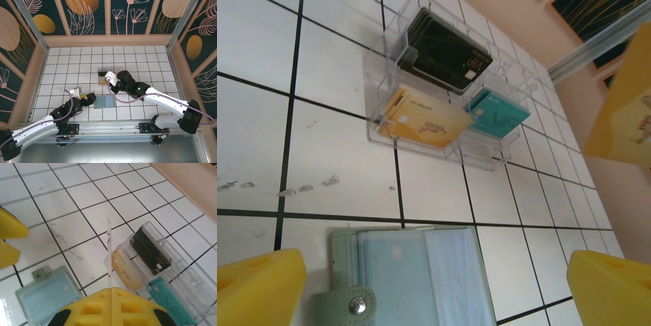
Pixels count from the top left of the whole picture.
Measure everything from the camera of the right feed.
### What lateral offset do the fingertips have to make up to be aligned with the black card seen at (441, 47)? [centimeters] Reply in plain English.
It's 0.5 cm to the right.

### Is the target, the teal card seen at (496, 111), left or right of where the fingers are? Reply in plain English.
I'd say right.

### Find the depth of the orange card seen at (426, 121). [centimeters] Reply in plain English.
Roughly 26.6 cm from the viewpoint.

